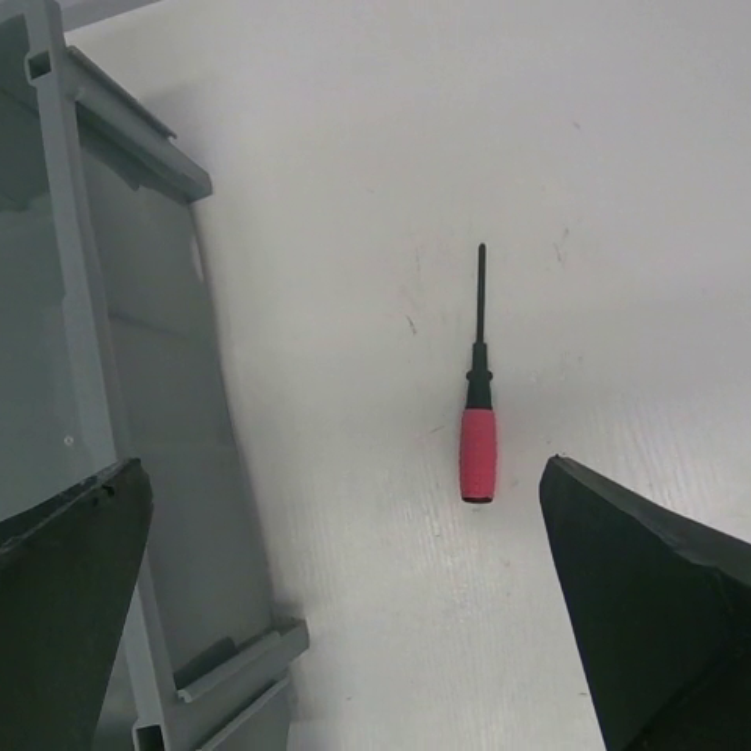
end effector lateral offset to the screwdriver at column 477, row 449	7.5 cm to the right
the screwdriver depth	40.0 cm
